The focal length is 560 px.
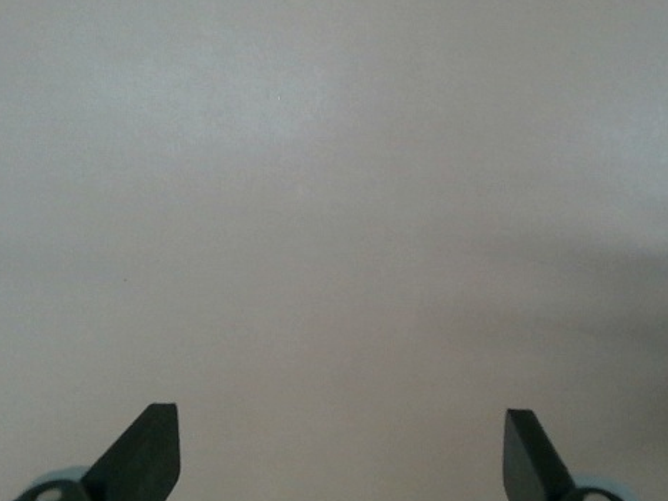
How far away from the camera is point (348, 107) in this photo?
585mm

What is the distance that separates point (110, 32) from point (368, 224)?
0.348 m

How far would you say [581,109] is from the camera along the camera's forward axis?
55.5 centimetres

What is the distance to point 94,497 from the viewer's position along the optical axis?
0.399 ft

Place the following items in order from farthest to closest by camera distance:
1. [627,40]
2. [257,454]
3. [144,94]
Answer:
[257,454] > [144,94] > [627,40]

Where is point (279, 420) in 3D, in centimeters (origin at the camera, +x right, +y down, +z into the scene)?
(-6.2, 19.5, 65.0)

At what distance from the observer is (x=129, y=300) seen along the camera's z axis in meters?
0.651

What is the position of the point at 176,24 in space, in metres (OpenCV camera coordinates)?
(-0.168, -0.241, 0.595)

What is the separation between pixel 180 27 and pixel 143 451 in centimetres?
55.3

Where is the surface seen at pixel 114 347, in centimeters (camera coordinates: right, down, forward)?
(-25.2, 11.1, 66.2)

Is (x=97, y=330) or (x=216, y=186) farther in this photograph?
(x=97, y=330)

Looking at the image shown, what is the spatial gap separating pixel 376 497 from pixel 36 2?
669 millimetres

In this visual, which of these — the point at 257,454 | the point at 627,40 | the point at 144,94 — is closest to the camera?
the point at 627,40

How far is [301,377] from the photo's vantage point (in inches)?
25.13

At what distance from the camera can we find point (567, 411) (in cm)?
60.4

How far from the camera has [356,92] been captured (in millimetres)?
582

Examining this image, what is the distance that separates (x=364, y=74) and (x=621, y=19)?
27.1cm

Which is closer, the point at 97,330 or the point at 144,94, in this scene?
the point at 144,94

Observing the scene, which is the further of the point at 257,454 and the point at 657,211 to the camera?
the point at 257,454

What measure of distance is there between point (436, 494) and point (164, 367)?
0.346 m

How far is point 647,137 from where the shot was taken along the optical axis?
550 millimetres

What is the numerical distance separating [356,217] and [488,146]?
16.1 cm

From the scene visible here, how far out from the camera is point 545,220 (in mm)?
577
